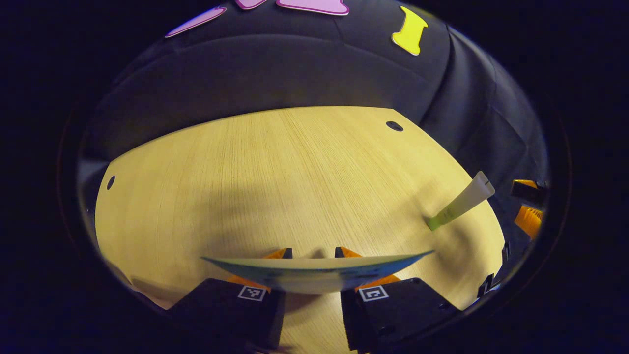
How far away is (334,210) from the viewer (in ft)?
0.634

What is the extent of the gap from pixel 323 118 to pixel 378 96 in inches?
8.78

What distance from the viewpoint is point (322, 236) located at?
0.552ft

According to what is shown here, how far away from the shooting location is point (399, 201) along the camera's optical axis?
0.697ft

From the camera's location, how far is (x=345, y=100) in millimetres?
383

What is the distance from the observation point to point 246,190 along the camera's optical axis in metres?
0.197

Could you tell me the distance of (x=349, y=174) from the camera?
23.6 cm

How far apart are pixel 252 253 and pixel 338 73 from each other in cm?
43.3

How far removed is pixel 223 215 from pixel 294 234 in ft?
0.300

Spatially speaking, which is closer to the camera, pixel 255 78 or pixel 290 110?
pixel 255 78

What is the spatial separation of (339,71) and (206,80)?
0.303 meters

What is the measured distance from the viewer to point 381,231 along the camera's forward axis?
0.589 ft

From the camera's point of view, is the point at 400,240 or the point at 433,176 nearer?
the point at 400,240

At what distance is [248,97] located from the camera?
28.3cm

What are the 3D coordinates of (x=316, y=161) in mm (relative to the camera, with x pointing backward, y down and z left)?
(-246, -34, -5)

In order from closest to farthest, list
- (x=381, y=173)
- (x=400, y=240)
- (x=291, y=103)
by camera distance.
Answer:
(x=400, y=240) < (x=381, y=173) < (x=291, y=103)

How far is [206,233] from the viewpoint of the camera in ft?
0.485

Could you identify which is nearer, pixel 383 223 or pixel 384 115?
pixel 383 223

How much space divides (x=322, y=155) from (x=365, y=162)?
0.248 ft

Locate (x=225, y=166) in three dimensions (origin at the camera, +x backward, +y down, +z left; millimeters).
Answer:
(-219, -23, 138)

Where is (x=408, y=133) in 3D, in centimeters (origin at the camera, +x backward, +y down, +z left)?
(-36.3, -14.6, -26.2)

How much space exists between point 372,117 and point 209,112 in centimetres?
41.9

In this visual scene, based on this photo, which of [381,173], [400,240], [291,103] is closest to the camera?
[400,240]
